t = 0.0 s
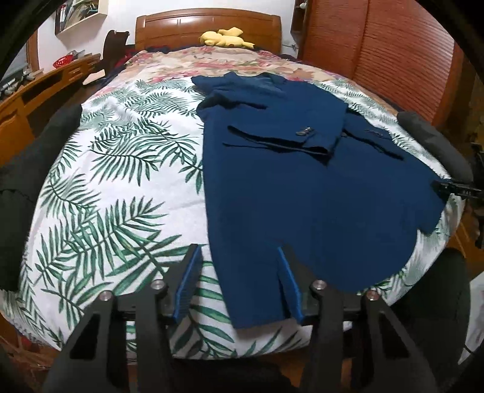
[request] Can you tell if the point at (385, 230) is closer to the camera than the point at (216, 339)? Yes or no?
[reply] no
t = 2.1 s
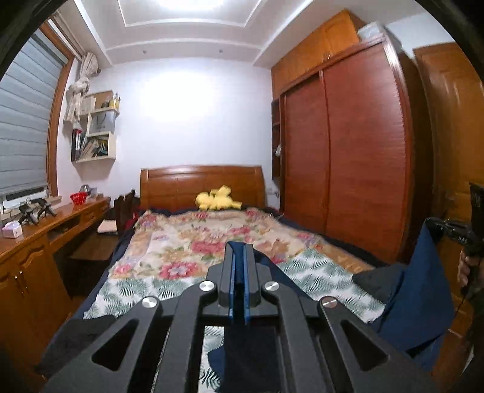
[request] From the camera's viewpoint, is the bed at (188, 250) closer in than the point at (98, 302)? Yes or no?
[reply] no
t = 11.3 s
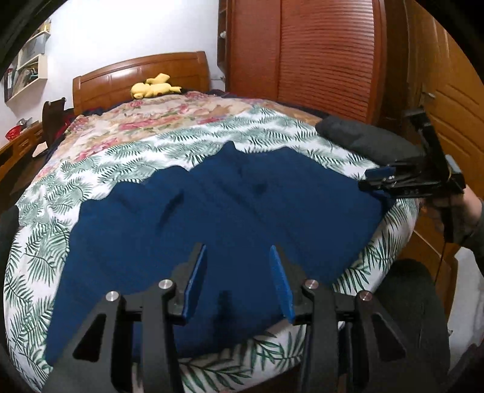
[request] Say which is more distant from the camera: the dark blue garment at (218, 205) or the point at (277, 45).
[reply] point at (277, 45)
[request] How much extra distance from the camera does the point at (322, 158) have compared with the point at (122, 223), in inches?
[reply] 8.7
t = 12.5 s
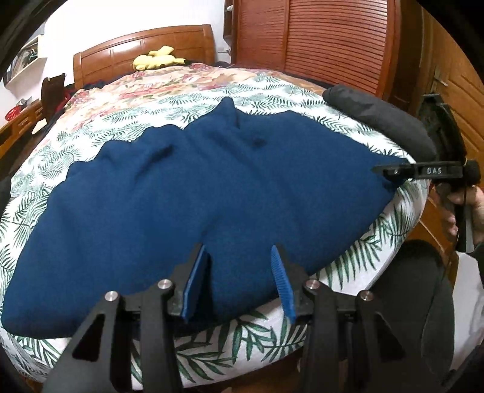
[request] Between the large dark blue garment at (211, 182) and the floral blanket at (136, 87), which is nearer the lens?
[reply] large dark blue garment
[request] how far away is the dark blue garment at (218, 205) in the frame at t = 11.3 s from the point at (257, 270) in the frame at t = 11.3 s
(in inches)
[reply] 4.7
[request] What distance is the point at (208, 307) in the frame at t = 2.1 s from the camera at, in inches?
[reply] 2.8
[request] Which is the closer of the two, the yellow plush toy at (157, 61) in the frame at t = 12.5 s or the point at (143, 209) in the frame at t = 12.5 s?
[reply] point at (143, 209) in the frame at t = 12.5 s
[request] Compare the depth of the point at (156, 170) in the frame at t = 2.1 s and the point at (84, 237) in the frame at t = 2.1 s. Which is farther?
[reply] point at (156, 170) in the frame at t = 2.1 s
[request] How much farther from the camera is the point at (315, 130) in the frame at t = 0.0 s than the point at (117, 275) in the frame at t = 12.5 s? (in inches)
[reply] 5.7
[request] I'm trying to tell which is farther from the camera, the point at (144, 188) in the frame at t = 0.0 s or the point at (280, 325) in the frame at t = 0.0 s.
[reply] point at (144, 188) in the frame at t = 0.0 s
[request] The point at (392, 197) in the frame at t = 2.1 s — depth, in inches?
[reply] 31.1
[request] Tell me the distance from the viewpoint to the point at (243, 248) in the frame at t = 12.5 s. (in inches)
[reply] 5.0
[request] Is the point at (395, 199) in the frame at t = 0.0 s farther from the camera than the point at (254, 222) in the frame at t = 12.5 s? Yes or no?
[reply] yes
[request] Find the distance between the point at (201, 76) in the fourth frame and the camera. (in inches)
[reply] 37.1
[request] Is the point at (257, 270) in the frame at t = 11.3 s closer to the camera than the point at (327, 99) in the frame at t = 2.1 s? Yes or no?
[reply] yes
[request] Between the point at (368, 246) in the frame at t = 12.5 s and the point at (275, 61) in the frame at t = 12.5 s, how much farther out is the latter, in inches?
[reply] 32.8
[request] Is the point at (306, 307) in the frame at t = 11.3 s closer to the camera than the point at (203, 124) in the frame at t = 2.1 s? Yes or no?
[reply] yes
